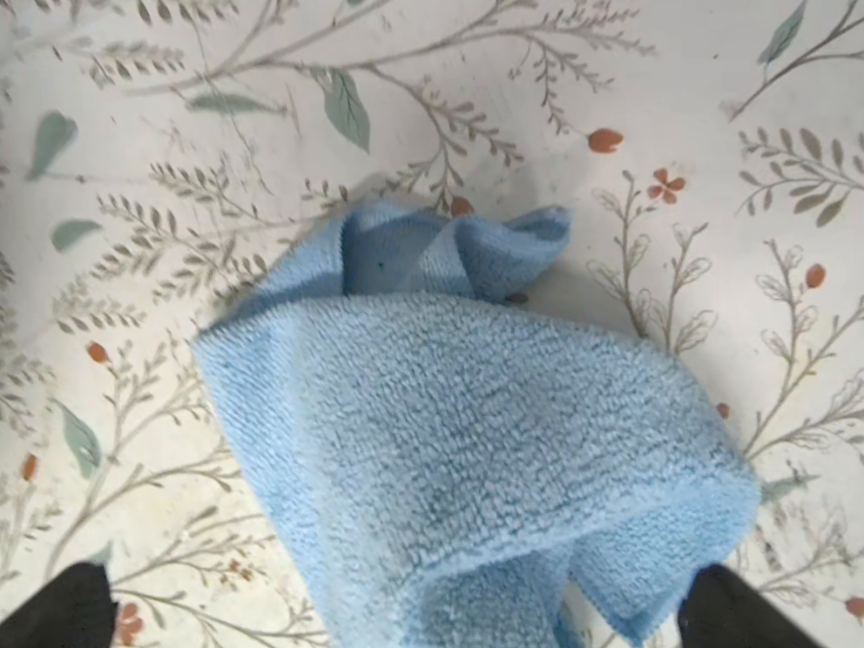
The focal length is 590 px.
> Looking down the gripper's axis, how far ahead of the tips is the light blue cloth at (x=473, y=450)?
52 mm.
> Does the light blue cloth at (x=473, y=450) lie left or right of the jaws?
Right.
